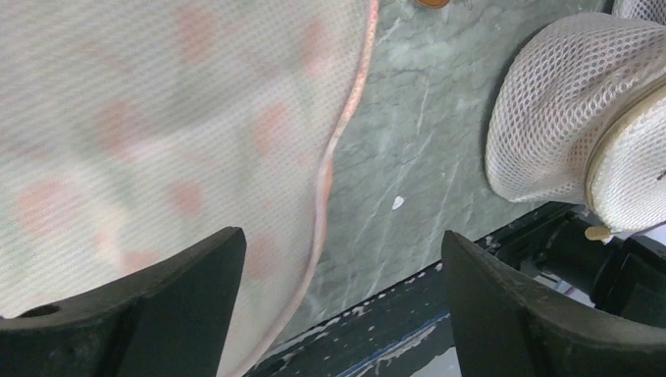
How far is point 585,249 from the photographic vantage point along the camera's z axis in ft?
1.228

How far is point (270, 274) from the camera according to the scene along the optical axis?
10.28 inches

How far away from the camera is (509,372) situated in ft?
0.268

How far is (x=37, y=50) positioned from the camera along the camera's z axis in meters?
0.164

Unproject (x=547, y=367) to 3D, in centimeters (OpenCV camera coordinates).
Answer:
(3.4, 2.9, 6.5)

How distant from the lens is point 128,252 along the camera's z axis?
212 mm

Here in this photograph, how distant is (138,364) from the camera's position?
83 millimetres

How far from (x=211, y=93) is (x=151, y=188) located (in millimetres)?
53

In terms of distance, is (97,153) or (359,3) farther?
(359,3)

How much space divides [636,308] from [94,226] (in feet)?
1.252

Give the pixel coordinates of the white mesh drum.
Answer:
[573,107]

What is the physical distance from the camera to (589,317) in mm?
74

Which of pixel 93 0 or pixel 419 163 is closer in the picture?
pixel 93 0

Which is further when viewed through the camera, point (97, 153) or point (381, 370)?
point (381, 370)

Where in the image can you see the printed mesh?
(141, 107)

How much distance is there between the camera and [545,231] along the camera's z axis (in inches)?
15.72

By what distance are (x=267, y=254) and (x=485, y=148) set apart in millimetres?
185

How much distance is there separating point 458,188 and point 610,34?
142 millimetres

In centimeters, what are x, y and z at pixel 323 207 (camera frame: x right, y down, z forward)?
(-0.6, 1.2, 26.3)
